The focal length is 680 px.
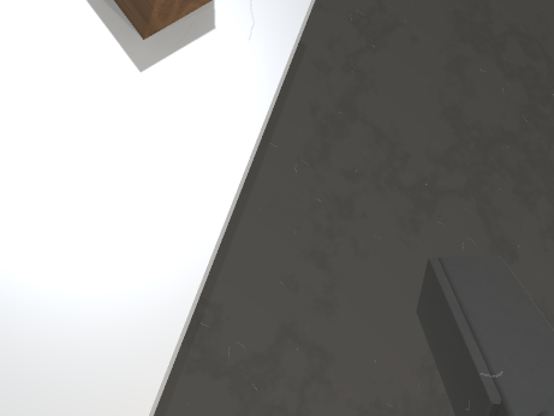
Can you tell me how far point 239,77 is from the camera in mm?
302

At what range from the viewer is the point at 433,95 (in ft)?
3.562

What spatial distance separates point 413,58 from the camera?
1.092 metres

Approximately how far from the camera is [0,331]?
243mm

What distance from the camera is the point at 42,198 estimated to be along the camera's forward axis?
26.0cm

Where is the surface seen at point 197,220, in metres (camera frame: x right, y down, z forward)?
(-0.033, 0.005, 0.279)

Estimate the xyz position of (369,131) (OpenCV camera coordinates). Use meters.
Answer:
(0.136, -0.114, 1.032)

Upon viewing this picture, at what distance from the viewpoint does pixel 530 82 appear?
1.154 meters

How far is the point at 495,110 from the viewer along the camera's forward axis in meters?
1.117

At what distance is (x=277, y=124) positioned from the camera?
0.985 meters

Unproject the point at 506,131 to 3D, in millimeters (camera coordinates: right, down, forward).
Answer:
(356, -120, 1113)

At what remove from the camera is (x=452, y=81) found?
3.623 feet
